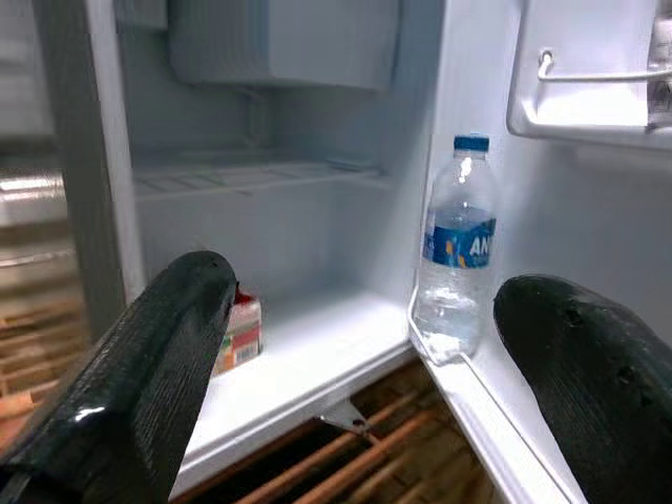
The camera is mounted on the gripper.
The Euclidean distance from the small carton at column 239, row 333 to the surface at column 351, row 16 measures 0.356 m.
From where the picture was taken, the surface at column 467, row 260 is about 0.403 m away.
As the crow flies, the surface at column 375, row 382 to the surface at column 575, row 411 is 0.431 m.
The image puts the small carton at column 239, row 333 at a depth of 0.436 m.
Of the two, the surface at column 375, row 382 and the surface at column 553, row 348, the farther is the surface at column 375, row 382.
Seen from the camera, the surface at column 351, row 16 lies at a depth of 0.453 m.
